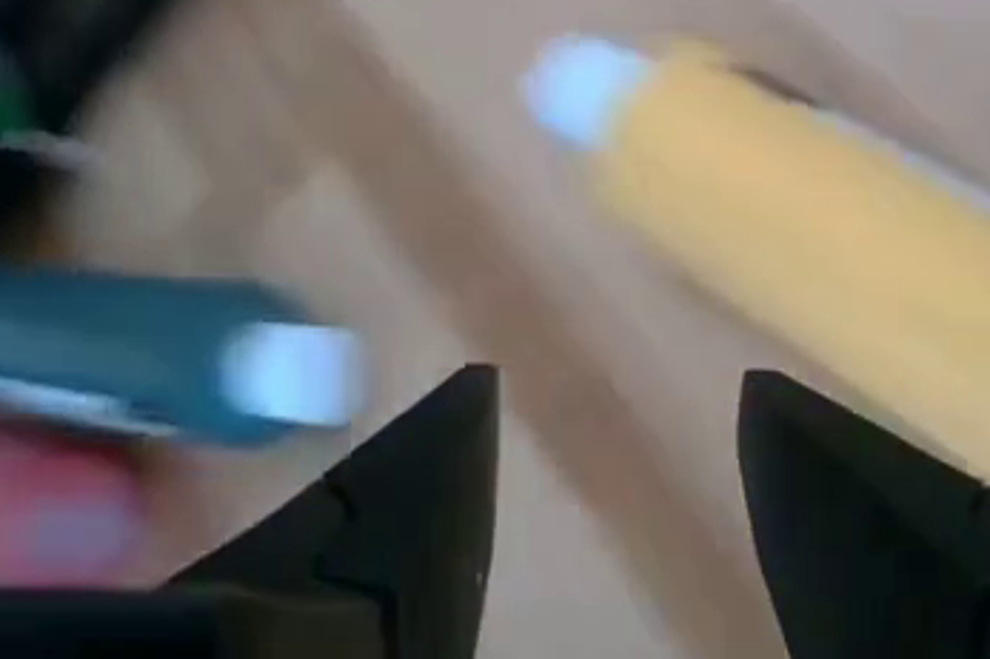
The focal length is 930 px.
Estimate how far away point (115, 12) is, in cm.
35.6
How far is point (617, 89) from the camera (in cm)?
21.5
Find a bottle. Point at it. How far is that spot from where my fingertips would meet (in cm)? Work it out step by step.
Where the fingertips would meet: pixel (624, 404), depth ≈ 10.9 cm
Bottle: pixel (908, 286), depth ≈ 17.9 cm
Ahead = object depth − fingertip depth = 17.9 − 10.9 = 7.0 cm
Right of the fingertips ≈ 6.2 cm
Down from the fingertips ≈ -1.1 cm
Straight-line distance = √(ahead² + right² + down²) = √(7.0² + 6.2² + (-1.1)²) = 9.4 cm
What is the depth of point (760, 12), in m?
0.25
